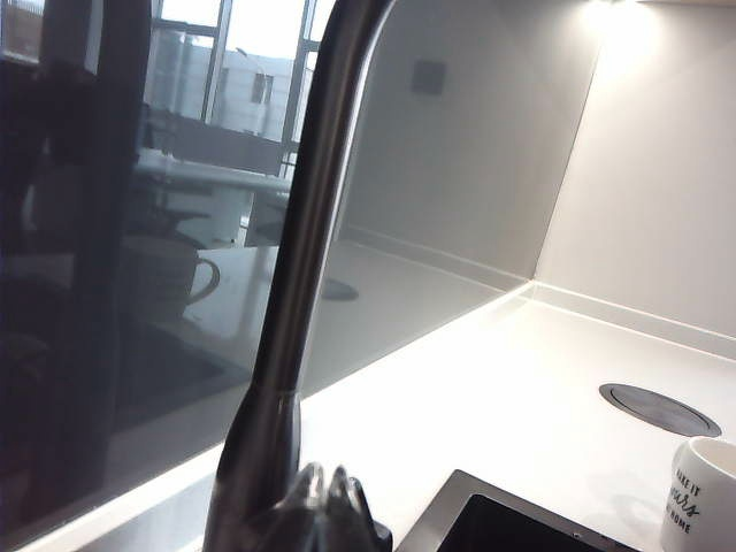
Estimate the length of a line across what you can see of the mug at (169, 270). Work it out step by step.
Real size ≈ 4.6 cm
Edge pixels: (166, 321), (172, 241)
Size in pixels = √((172 - 166)² + (321 - 241)²) = 80 px
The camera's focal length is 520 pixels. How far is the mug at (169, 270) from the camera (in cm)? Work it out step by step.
Distance = focal length · real size / size in pixels = 520 · 4.6 / 80 = 29.9 cm
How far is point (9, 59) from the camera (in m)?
0.189
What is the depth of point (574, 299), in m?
1.250
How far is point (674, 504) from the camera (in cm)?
43.0
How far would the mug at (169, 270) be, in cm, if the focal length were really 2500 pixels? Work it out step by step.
Distance = focal length · real size / size in pixels = 2500 · 4.6 / 80 = 143.8 cm
